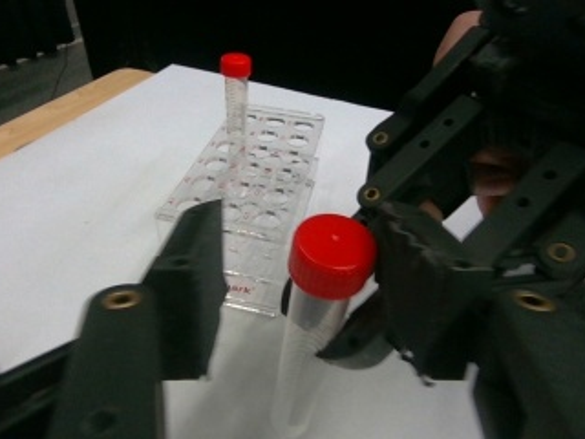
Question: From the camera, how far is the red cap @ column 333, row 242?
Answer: approximately 3.9 in

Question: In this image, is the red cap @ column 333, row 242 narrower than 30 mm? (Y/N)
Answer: Y

